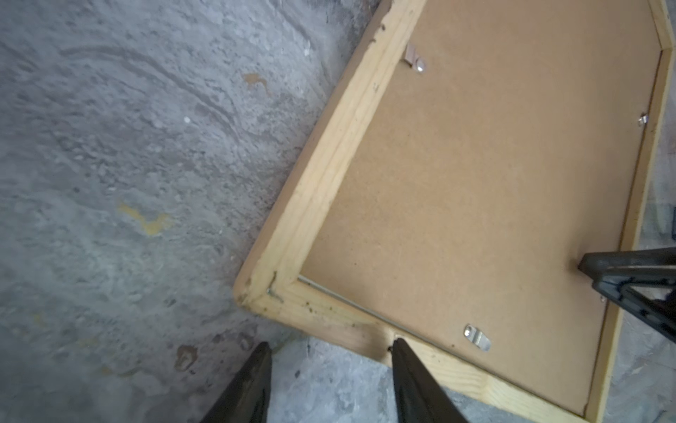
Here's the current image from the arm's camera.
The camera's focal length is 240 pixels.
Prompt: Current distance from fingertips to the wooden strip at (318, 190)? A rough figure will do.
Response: Approx. 6 cm

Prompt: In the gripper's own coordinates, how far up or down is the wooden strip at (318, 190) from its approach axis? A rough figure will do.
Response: 6 cm up

